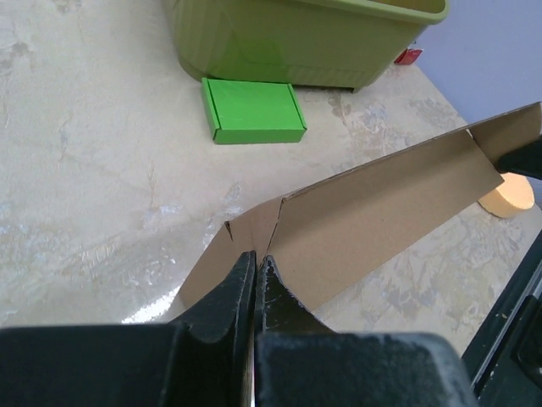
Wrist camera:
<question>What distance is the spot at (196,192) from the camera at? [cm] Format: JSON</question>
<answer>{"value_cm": 37.6}</answer>
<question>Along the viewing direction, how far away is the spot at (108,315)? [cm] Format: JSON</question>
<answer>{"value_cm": 29.2}</answer>
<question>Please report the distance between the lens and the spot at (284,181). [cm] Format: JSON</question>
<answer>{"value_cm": 43.1}</answer>
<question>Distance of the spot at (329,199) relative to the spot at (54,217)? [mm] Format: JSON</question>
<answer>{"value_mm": 264}</answer>
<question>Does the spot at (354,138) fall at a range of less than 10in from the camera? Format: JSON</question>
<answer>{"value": false}</answer>
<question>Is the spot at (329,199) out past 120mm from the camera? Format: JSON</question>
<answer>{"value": true}</answer>
